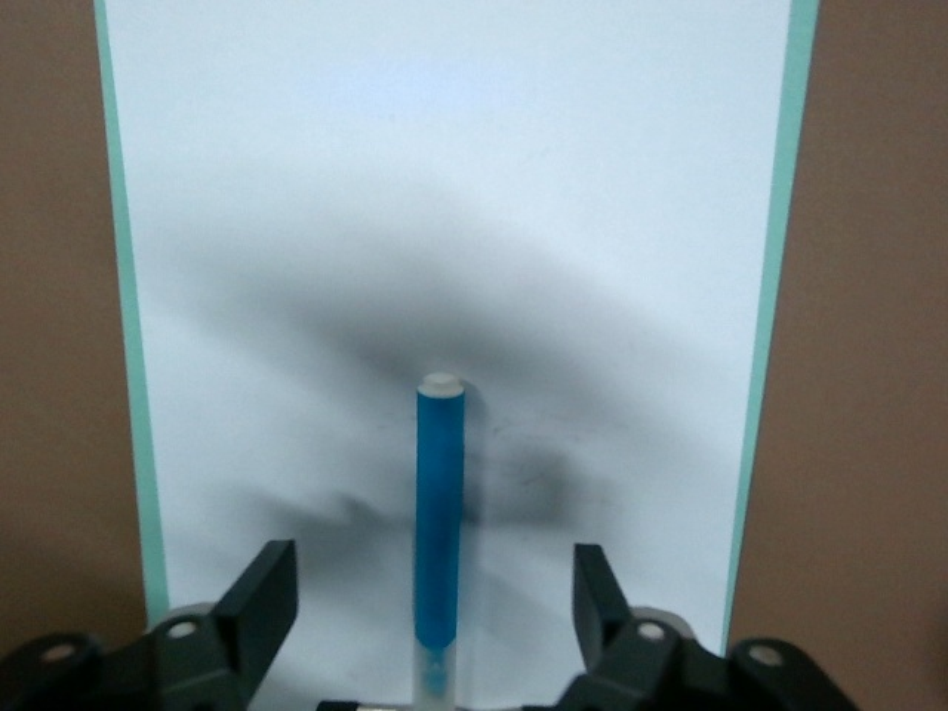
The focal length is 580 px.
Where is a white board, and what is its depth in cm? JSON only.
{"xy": [443, 222], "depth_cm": 18.7}
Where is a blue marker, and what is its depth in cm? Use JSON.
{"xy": [440, 488], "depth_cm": 19.0}
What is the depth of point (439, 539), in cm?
19.4
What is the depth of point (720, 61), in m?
0.178
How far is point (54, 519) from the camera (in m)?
0.208
